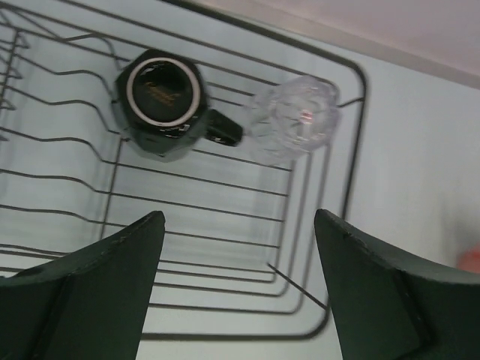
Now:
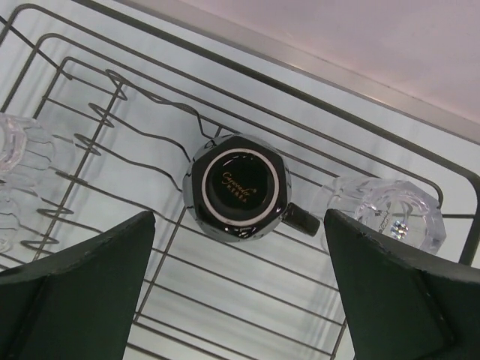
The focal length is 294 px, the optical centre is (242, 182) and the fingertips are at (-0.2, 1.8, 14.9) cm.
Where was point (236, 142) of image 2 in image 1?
[151, 53]
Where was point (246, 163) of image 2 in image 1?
[165, 72]
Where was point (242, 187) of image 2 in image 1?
[166, 94]
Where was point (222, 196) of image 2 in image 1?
[150, 104]
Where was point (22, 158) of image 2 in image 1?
out of view
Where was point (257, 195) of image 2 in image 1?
[181, 98]
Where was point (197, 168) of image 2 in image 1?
[119, 82]
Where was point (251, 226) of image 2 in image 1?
[181, 125]
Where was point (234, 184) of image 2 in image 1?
[158, 92]
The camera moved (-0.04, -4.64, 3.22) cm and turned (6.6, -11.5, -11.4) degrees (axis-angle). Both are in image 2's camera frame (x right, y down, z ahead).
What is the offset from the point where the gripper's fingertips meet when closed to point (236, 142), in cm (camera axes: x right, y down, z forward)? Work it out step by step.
In image 1: (151, 53)
Lens distortion: small
Corrected for the turn = (151, 53) rotated by (-6.6, 11.5, 11.4) degrees = (237, 86)
Shift in y = 86 - 142 = -56 px
Pixels from centre = 86 - 182 = -96 px
Depth = (focal length × move down - pixels from centre × move ahead) / shift = (294 × (-4.64) - (-96) × 3.22) / (-56) = (-1364.16 - (-309.12)) / (-56) = -1055.04 / (-56) = 18.8 cm
Right of the camera = (x - centre x) × depth / focal length = (236 - 242) × 18.8 / 294 = -0.4 cm
Down from the camera = (y - centre y) × depth / focal length = (142 - 182) × 18.8 / 294 = -2.6 cm
From the fingertips = (right, down, depth) - fingertips = (-0.4, -2.6, 18.8) - (-0.2, 1.8, 14.9) = (-0.2, -4.4, 3.9) cm
Between the fingers? no
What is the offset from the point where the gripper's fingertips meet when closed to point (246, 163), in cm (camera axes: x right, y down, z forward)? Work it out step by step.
In image 1: (165, 72)
Lens distortion: small
Corrected for the turn = (165, 72) rotated by (-6.6, 11.5, 11.4) degrees = (245, 105)
Shift in y = 105 - 163 = -58 px
Pixels from centre = 105 - 182 = -77 px
Depth = (focal length × move down - pixels from centre × move ahead) / shift = (294 × (-4.64) - (-77) × 3.22) / (-58) = (-1364.16 - (-247.94)) / (-58) = -1116.22 / (-58) = 19.2 cm
Right of the camera = (x - centre x) × depth / focal length = (246 - 242) × 19.2 / 294 = 0.3 cm
Down from the camera = (y - centre y) × depth / focal length = (163 - 182) × 19.2 / 294 = -1.2 cm
From the fingertips = (right, down, depth) - fingertips = (0.3, -1.2, 19.2) - (-0.2, 1.8, 14.9) = (0.5, -3.0, 4.3) cm
Between the fingers? no
